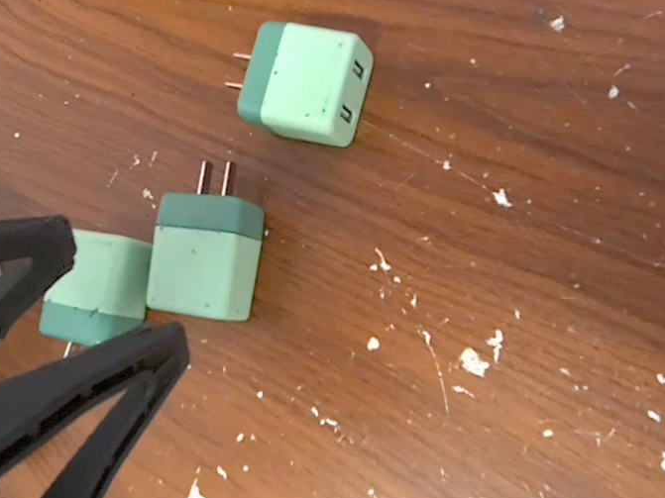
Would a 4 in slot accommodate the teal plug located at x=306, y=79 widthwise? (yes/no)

Yes.

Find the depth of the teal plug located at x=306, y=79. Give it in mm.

285 mm.

